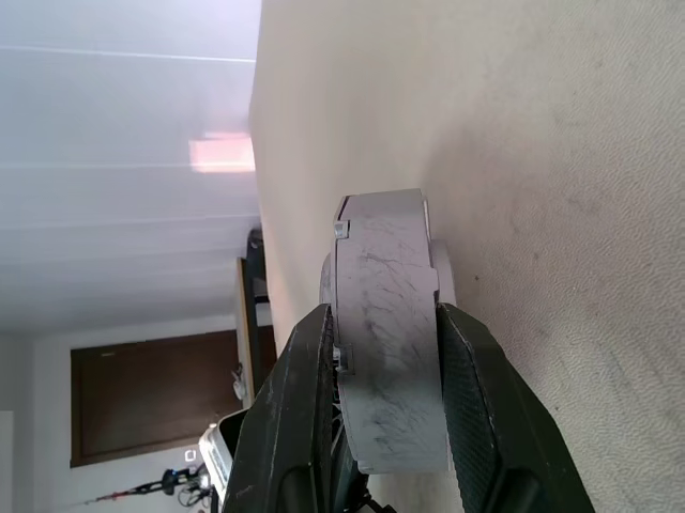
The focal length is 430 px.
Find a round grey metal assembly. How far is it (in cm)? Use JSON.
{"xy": [386, 275], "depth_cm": 9.5}
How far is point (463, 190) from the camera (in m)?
0.157
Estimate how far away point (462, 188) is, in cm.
15.8
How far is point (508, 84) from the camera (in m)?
0.133
